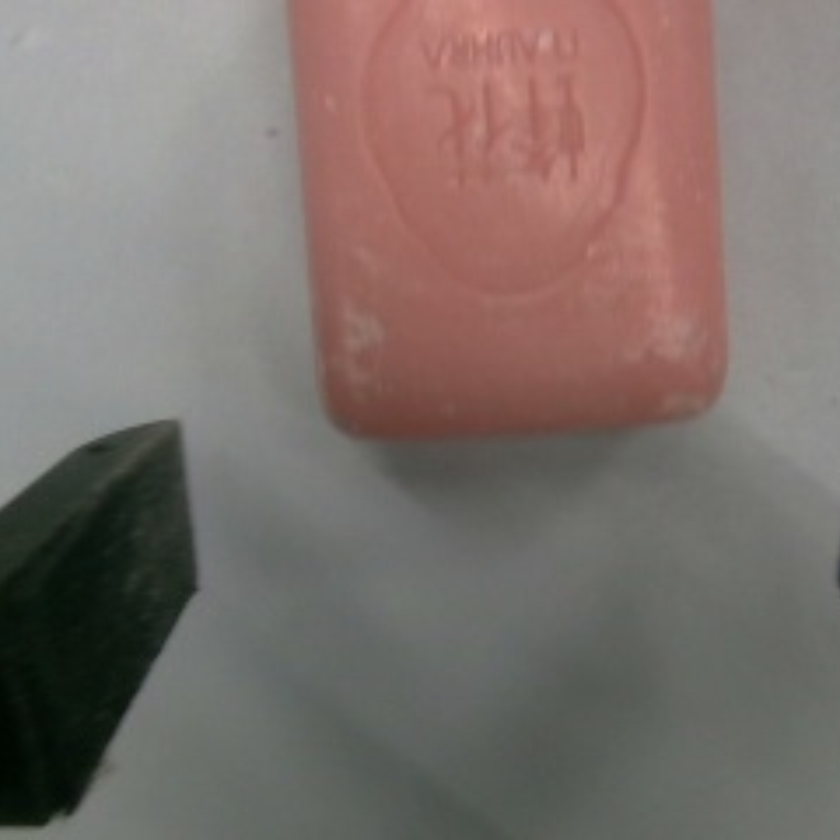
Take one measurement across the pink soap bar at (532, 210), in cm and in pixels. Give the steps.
Real span ≈ 4.9 cm
Edges: (310, 222), (719, 200)
Span in the image = √((719 - 310)² + (222 - 200)²) = 410 px
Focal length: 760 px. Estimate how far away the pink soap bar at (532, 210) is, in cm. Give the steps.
Distance from the camera = focal length × real span / span in the image = 760 × 4.9 / 410 = 9.1 cm
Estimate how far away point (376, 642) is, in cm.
12.5
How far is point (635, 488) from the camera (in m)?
0.12
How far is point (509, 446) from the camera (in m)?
0.12
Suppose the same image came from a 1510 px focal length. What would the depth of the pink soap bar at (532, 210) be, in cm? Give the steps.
Distance from the camera = focal length × real span / span in the image = 1510 × 4.9 / 410 = 18.0 cm
